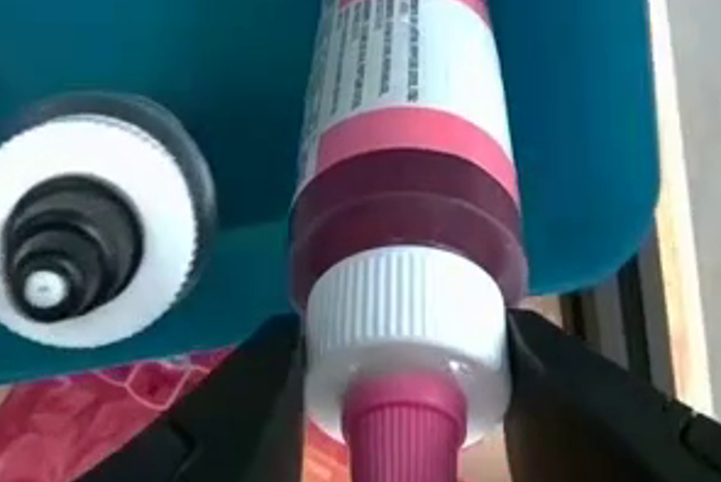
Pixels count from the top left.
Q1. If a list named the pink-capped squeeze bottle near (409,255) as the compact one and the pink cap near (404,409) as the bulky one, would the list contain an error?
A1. yes

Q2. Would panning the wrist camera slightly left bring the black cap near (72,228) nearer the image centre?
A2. yes

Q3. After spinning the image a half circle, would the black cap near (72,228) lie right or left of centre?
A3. right

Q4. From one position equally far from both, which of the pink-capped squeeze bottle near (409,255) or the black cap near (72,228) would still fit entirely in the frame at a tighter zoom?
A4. the black cap

